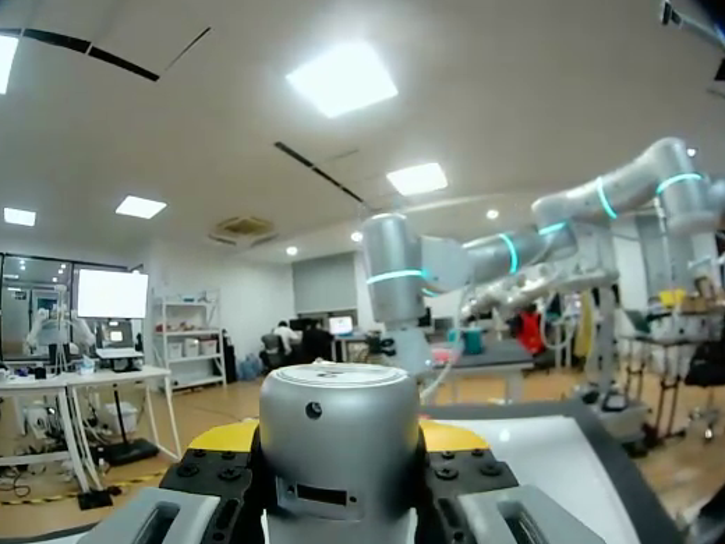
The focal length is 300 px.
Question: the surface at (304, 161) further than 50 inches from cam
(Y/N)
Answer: Y

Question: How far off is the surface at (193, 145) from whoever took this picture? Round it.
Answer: Looks like 218 centimeters.

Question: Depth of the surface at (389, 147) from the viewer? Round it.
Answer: The depth is 272 centimeters.

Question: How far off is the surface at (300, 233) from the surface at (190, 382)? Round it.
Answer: About 307 centimeters, straight-line.

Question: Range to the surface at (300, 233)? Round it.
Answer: Roughly 487 centimeters from the viewpoint.

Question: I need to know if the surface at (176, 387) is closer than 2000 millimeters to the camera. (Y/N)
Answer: N

